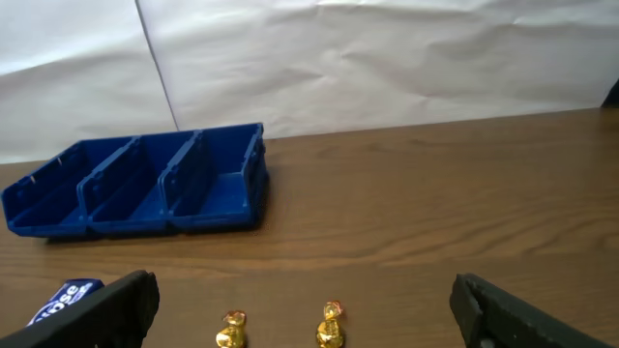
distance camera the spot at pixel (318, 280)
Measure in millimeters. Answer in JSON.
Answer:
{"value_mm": 312}
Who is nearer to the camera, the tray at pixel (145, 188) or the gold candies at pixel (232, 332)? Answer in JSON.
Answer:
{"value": "gold candies"}
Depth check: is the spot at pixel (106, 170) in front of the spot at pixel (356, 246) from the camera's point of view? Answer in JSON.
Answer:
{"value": false}
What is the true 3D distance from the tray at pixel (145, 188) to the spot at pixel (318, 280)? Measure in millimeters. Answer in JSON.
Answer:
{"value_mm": 322}
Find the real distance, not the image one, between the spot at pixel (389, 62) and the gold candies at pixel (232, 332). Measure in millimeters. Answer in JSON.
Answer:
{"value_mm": 477}
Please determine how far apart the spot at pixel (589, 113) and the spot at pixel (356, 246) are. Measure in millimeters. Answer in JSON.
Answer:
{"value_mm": 546}
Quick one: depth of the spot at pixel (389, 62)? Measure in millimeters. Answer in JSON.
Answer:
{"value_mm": 544}
